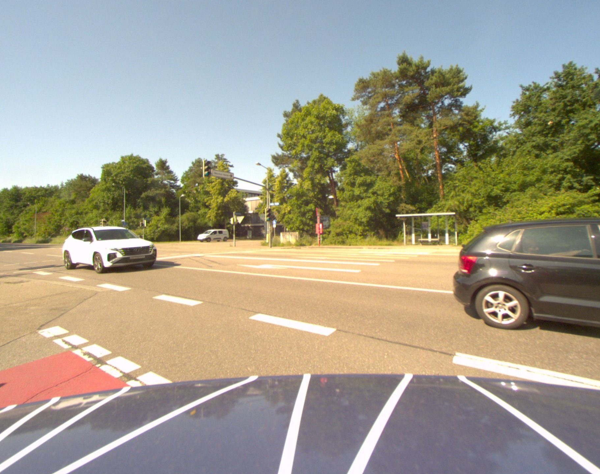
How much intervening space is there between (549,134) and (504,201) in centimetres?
985

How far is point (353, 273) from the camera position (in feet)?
30.1

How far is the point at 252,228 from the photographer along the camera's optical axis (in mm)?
73779

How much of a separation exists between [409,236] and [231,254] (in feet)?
56.5

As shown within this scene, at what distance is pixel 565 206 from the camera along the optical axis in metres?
17.5

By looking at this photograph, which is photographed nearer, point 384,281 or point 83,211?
point 384,281

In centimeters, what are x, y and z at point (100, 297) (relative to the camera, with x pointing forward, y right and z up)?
(759, -489, -146)

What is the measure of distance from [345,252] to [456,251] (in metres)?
14.8

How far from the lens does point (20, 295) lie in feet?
26.5

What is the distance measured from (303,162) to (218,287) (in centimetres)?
2662

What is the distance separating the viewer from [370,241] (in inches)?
991

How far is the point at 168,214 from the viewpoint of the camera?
4898 cm

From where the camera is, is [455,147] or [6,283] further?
[455,147]

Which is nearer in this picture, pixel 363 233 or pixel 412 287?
pixel 412 287

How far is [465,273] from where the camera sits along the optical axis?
4.02 meters

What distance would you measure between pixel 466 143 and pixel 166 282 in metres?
39.4

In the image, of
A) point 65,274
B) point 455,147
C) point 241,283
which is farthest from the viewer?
point 455,147

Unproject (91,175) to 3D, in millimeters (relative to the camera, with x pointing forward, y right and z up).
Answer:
(63546, -43667, 12957)

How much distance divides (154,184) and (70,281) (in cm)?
5531

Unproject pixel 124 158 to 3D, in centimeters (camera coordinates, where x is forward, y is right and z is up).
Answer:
(5535, -3213, 1438)

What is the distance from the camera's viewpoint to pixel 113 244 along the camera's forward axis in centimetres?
1095

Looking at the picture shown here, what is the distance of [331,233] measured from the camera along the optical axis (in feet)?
93.4

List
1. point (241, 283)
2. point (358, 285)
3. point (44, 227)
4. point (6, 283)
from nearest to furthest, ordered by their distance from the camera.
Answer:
point (358, 285) < point (241, 283) < point (6, 283) < point (44, 227)
